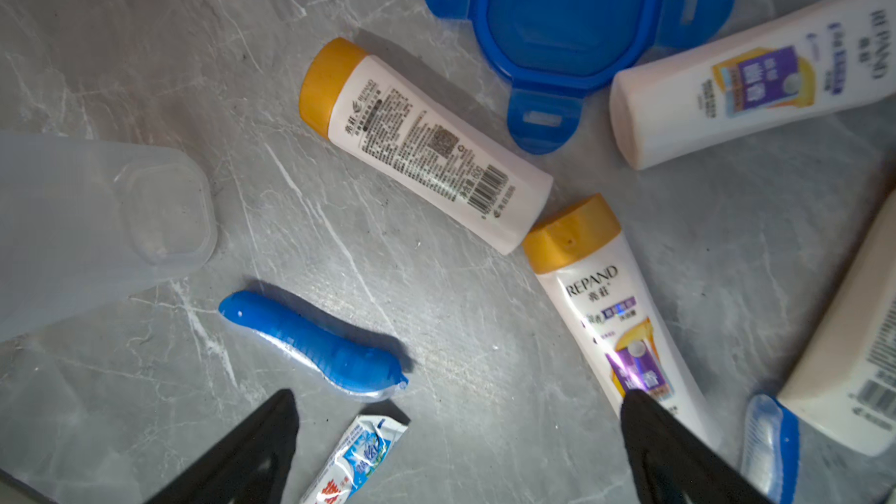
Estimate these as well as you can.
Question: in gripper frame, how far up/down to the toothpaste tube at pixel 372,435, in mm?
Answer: Down: 97 millimeters

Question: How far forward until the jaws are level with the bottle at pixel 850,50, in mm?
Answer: 75 millimeters

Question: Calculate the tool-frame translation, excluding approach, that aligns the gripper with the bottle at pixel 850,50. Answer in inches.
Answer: Right: 5.7 inches, up: 3.3 inches

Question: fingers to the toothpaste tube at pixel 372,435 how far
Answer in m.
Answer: 0.121 meters

